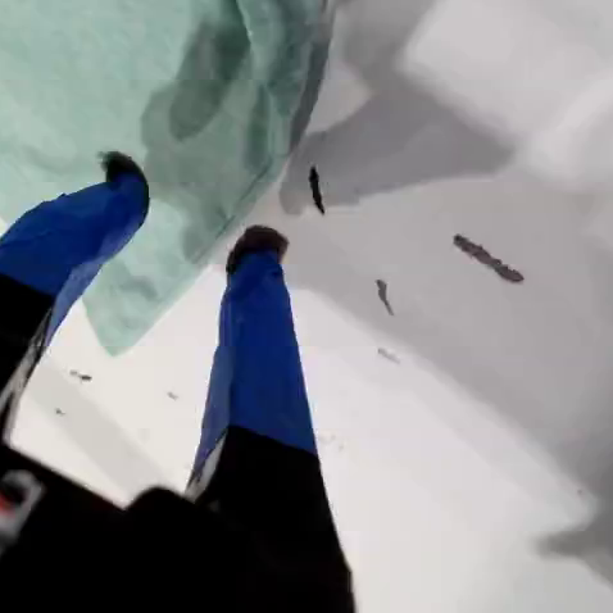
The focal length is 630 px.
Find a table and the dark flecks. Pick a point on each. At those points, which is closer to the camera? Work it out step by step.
Table: pixel (493, 421), depth ~ 18.5 cm
Dark flecks: pixel (486, 257), depth ~ 16.1 cm
Comparison: 16.1 < 18.5
Closer to the camera: dark flecks
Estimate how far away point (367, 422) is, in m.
0.210
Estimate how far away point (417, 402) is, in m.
0.195
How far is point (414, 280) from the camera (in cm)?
17.5
